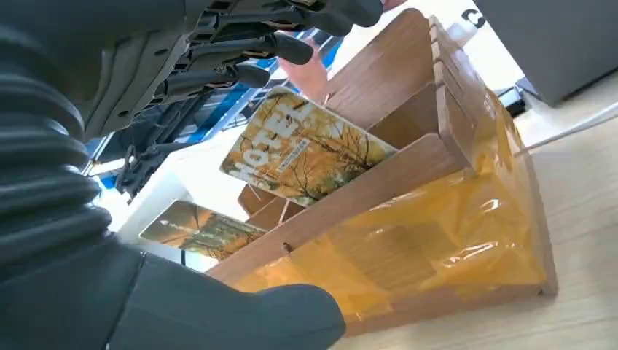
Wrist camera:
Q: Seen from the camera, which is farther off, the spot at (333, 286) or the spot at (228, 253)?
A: spot at (228, 253)
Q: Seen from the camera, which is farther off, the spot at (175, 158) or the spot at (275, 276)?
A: spot at (175, 158)
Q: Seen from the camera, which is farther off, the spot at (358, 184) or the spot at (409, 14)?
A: spot at (409, 14)
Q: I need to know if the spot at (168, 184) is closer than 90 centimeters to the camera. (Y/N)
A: Y
